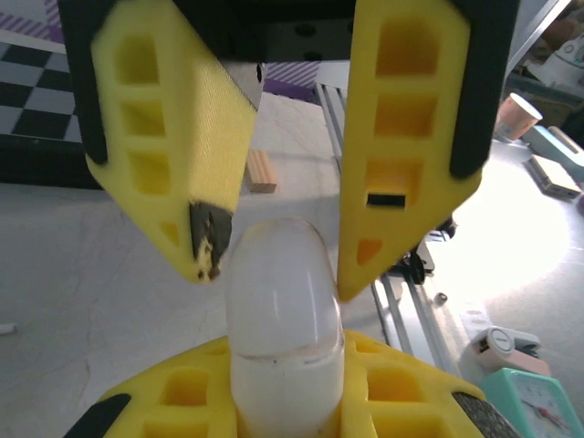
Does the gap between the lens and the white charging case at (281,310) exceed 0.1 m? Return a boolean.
false
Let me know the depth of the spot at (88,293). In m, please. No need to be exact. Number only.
0.27
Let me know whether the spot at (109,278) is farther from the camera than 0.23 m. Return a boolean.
true
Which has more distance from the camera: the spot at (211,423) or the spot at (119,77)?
spot at (119,77)
